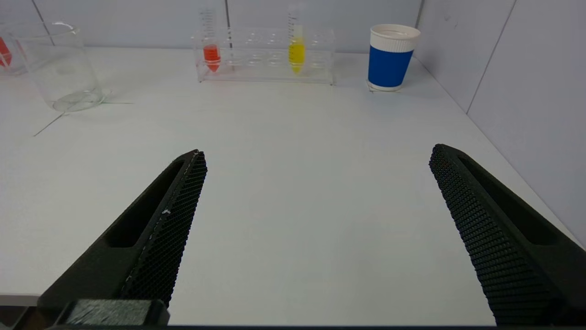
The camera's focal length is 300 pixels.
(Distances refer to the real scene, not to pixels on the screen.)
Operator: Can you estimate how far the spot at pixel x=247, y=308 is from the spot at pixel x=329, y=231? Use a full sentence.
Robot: The distance separating the spot at pixel x=329, y=231 and the spot at pixel x=247, y=308 is roughly 96 millimeters.
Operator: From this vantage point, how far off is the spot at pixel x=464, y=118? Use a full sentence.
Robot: The range from the camera to the spot at pixel x=464, y=118 is 438 millimeters.
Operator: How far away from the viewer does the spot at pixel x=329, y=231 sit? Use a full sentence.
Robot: The camera depth at the spot at pixel x=329, y=231 is 269 millimeters.
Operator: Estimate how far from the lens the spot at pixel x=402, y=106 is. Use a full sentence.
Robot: Relative to the camera, the spot at pixel x=402, y=106 sits at a depth of 463 millimeters.
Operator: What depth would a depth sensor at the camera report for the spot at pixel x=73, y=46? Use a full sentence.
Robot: From where the picture was taken, the spot at pixel x=73, y=46 is about 401 millimeters away.
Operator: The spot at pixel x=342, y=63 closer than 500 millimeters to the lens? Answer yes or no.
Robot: no
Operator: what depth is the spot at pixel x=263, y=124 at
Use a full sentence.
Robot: The range from the camera to the spot at pixel x=263, y=124 is 410 millimeters.
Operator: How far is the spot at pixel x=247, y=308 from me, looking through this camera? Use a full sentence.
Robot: By my estimate, the spot at pixel x=247, y=308 is 212 millimeters from the camera.
